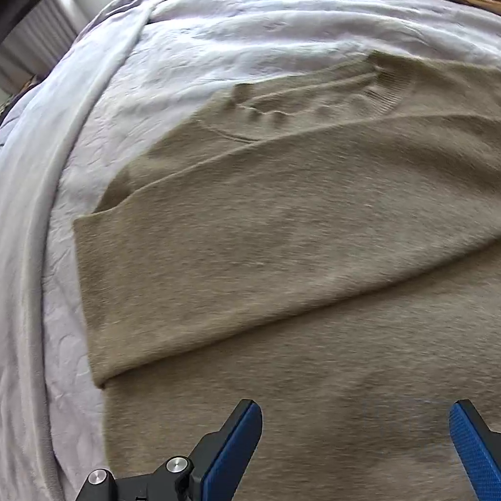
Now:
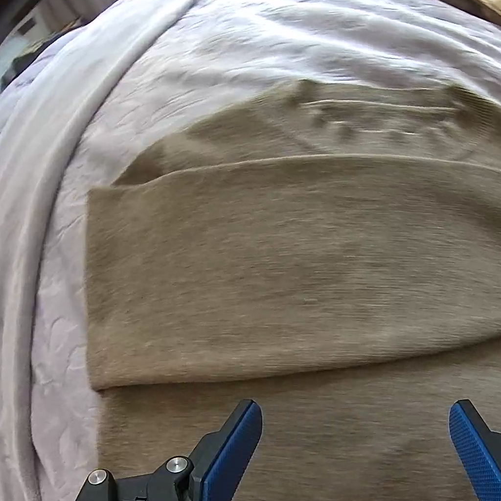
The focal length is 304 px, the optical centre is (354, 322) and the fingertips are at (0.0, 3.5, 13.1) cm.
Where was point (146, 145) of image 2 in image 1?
[115, 173]
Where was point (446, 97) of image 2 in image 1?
[367, 65]
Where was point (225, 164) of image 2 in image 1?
[180, 171]
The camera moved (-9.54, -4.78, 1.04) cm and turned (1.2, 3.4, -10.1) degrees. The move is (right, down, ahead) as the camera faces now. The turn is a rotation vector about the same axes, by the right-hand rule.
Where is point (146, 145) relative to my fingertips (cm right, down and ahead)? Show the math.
In image 1: (115, 173)
Lens distortion: too large to triangulate
Depth ≈ 16.6 cm
Right of the camera ≈ -16.4 cm
Down from the camera ≈ -14.0 cm
From the fingertips = (right, down, depth) - fingertips = (-16.4, -14.0, 16.6) - (0.0, 3.5, 13.1) = (-16.4, -17.5, 3.5) cm
Between the fingers? no
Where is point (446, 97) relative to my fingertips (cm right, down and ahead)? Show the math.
In image 1: (367, 65)
Lens distortion: too large to triangulate
Depth ≈ 18.0 cm
Right of the camera ≈ 7.2 cm
Down from the camera ≈ -17.5 cm
From the fingertips = (right, down, depth) - fingertips = (7.2, -17.5, 18.0) - (0.0, 3.5, 13.1) = (7.2, -21.0, 4.9) cm
Between the fingers? no
